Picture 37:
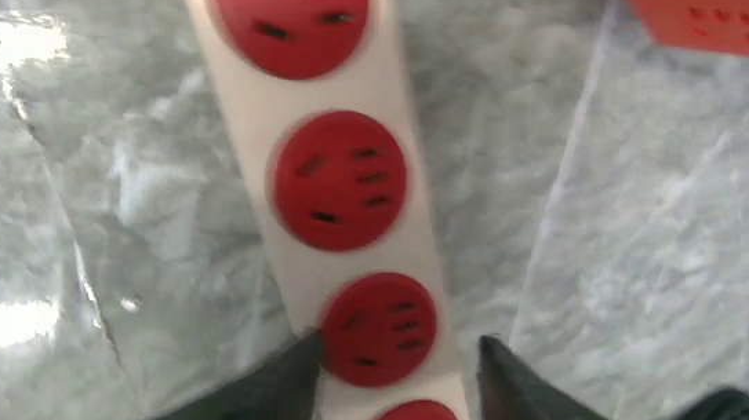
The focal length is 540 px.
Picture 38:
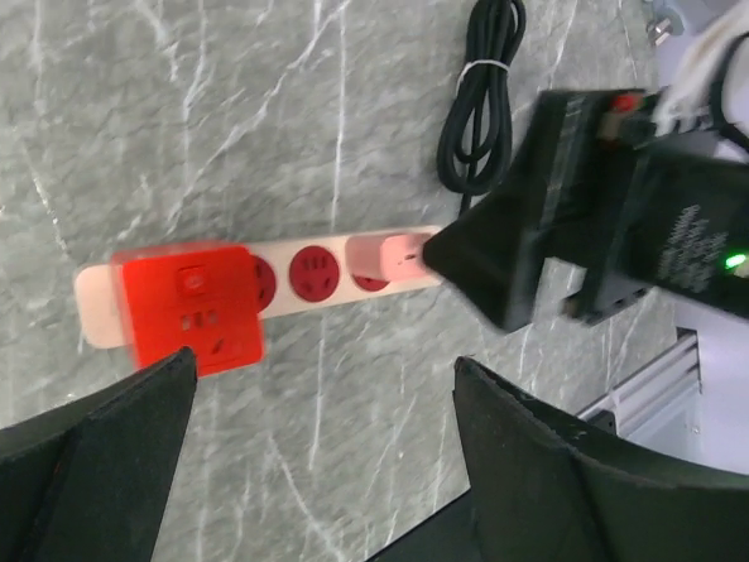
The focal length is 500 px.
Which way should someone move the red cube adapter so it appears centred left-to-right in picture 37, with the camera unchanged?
left
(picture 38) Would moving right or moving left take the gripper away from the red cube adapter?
right
